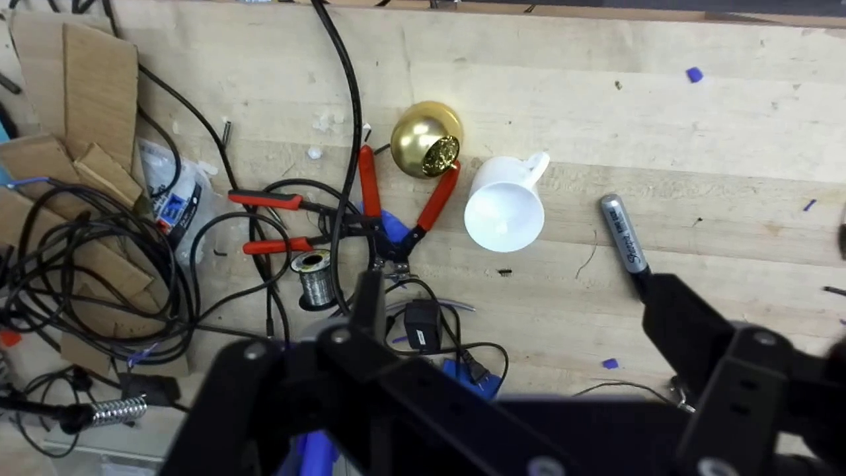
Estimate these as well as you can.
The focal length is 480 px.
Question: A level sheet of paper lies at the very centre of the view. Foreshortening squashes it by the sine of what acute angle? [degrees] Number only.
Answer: 61

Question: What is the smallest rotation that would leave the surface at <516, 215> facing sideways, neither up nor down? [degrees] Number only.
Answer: 90

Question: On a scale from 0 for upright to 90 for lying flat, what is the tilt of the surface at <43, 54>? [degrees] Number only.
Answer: 88

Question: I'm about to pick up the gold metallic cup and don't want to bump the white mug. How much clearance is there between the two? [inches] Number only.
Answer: 0.9

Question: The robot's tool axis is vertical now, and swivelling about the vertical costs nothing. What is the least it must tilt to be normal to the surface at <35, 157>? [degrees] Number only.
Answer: 10

